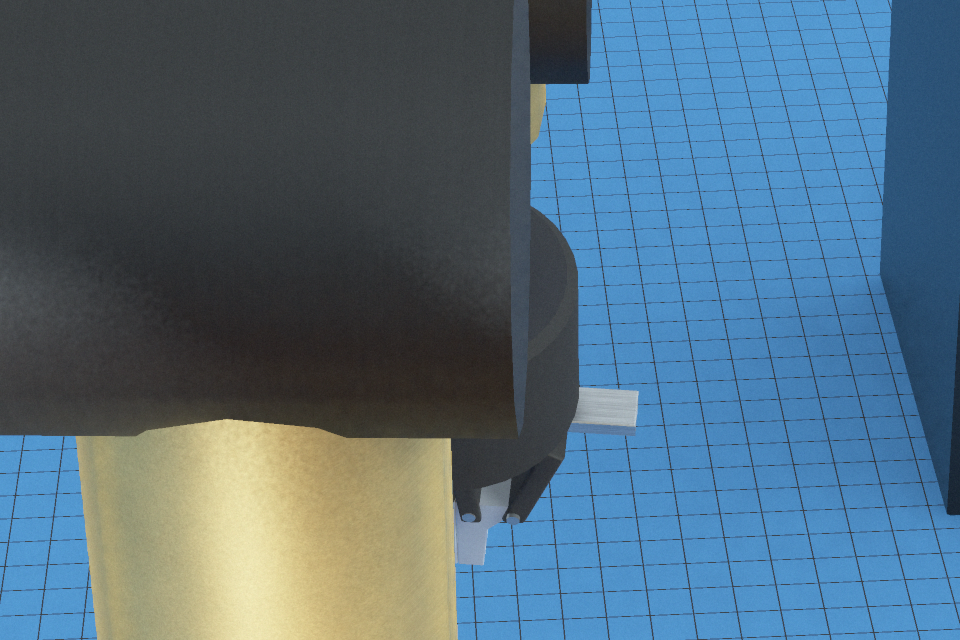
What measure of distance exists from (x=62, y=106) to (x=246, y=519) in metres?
0.08

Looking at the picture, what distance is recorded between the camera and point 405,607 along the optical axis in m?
0.57

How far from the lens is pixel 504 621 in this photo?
8.441ft

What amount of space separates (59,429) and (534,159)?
8.785 feet

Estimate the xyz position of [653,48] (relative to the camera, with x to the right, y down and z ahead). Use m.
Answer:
(0.177, -0.277, 3.416)

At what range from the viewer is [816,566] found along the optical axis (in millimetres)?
2626

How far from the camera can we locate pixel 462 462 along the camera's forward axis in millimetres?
1059

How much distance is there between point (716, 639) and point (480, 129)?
6.764 feet

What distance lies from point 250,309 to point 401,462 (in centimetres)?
5.3

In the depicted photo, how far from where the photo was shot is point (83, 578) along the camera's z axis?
2.63m

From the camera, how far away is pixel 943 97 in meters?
2.61

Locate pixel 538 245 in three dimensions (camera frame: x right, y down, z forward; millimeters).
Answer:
(19, -24, 1060)

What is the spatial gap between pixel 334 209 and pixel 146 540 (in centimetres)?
8.0

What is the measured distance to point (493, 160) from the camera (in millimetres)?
510

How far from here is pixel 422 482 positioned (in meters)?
0.57

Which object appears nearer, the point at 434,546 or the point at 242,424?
the point at 242,424

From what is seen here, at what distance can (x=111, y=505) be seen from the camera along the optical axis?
0.56m

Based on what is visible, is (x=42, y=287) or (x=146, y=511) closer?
(x=42, y=287)

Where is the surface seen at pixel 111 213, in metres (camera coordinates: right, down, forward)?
(-0.057, -0.016, 0.513)

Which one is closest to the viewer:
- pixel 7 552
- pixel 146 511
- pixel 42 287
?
pixel 42 287

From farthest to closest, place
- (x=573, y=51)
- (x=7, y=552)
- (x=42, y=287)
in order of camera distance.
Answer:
(x=7, y=552), (x=573, y=51), (x=42, y=287)

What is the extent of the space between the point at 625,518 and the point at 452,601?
6.884 feet

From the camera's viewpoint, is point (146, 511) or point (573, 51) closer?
point (146, 511)
